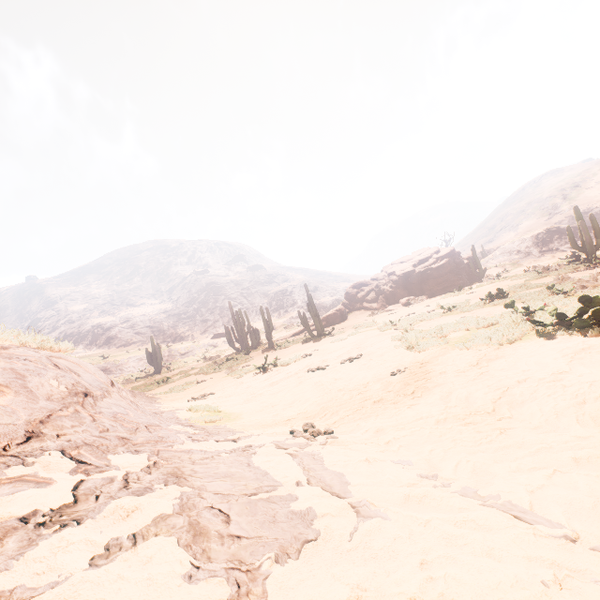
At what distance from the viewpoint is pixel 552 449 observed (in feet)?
7.92

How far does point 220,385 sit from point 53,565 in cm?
1154

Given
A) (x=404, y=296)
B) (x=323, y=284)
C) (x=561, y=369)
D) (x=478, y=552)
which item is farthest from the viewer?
(x=323, y=284)

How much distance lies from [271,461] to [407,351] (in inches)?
257

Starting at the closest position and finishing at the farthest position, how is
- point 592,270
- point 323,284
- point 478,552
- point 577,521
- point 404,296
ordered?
point 478,552 → point 577,521 → point 592,270 → point 404,296 → point 323,284

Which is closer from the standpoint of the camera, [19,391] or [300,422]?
[19,391]

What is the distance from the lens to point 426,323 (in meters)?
11.9

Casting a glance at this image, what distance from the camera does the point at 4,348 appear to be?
2.95 meters

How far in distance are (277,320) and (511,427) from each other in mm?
55155

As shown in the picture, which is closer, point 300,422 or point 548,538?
point 548,538

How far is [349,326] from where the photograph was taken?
21.9 meters

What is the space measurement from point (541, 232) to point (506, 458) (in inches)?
1643

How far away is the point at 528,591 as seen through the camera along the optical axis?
1.03 meters

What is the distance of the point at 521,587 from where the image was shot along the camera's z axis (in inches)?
41.4

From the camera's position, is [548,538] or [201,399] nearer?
[548,538]

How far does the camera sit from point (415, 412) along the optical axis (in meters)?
3.99

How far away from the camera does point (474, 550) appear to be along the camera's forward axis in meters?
1.25

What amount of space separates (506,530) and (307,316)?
188 ft

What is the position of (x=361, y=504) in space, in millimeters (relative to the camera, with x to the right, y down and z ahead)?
(335, 1116, 1635)

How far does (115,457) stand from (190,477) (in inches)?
25.4

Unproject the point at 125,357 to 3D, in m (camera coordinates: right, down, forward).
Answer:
(-22.27, 7.35, 38.22)

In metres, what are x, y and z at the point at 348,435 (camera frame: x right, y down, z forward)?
(0.55, 1.54, 3.41)

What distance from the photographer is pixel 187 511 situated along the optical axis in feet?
4.55
